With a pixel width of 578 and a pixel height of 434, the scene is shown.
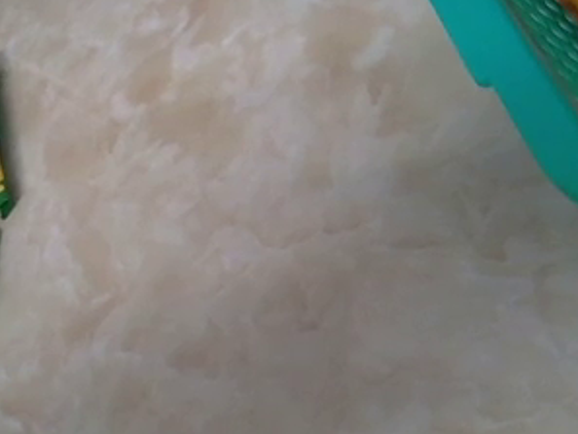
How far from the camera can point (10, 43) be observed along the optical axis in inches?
22.56

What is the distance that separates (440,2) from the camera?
22.0 cm

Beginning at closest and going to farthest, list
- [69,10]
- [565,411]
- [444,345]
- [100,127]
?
[565,411] → [444,345] → [100,127] → [69,10]

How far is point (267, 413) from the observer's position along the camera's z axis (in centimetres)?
33.3

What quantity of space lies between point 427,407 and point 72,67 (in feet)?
1.125

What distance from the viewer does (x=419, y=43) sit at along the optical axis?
354mm

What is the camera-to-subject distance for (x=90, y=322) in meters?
0.418

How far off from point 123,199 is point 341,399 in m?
0.188

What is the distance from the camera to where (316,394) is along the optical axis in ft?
1.057

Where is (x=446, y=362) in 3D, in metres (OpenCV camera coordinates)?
(0.061, 0.056, 0.294)

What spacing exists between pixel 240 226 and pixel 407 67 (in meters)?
0.111

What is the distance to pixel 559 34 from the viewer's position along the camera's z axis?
0.792 feet

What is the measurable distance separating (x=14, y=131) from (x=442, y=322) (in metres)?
0.352

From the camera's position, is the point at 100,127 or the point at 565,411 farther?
the point at 100,127

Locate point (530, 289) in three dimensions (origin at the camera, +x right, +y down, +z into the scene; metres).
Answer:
(0.090, 0.027, 0.286)

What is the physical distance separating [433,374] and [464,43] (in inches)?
5.44

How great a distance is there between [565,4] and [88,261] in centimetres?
28.8

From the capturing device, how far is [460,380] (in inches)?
11.38

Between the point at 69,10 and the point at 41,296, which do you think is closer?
the point at 41,296

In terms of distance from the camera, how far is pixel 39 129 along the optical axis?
51.0 centimetres

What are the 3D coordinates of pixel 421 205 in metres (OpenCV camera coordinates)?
(0.056, -0.005, 0.325)

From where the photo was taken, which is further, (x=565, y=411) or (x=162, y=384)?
(x=162, y=384)

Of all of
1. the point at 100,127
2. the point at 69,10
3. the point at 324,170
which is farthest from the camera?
the point at 69,10
